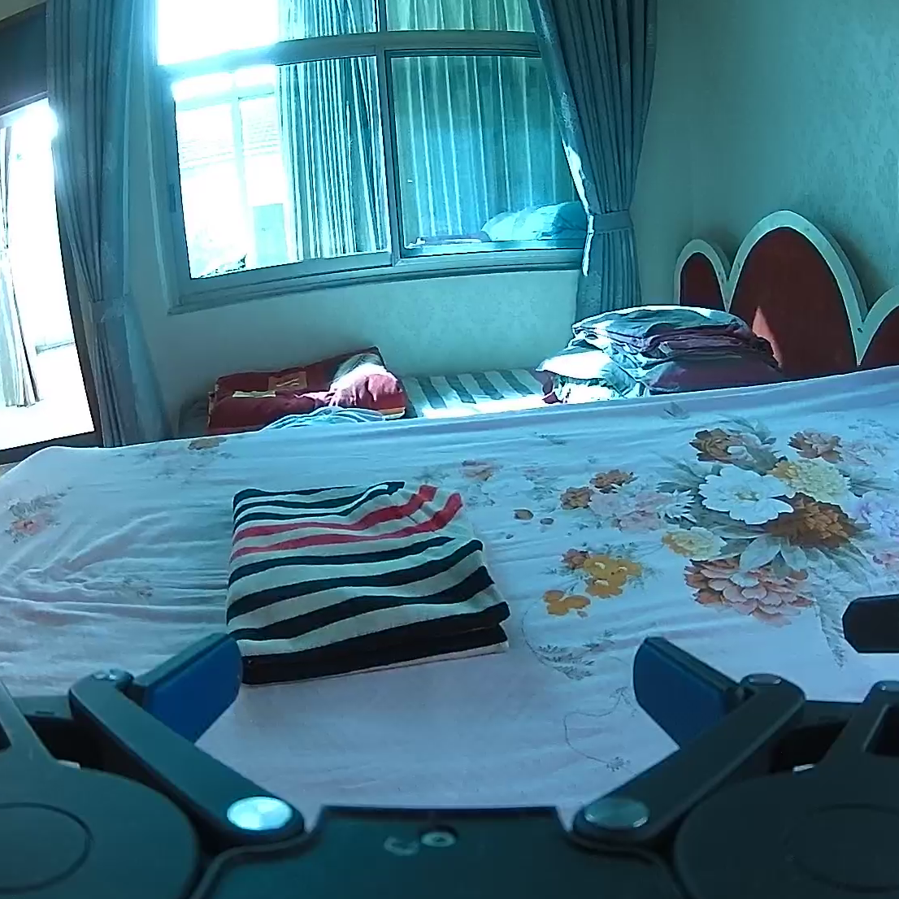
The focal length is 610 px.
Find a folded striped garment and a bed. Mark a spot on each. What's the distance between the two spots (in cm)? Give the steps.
Folded striped garment: pixel (362, 580), depth: about 49.3 cm
Bed: pixel (617, 743), depth: about 36.9 cm
Offset across the image: about 20.6 cm
Depth offset = 49.3 - 36.9 = 12.4 cm
Distance = sqrt(offset across the image^2 + depth offset^2) = sqrt(20.6^2 + 12.4^2) = 24.0 cm
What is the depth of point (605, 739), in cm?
37.5
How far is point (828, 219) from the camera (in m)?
1.43
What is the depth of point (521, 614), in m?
0.51
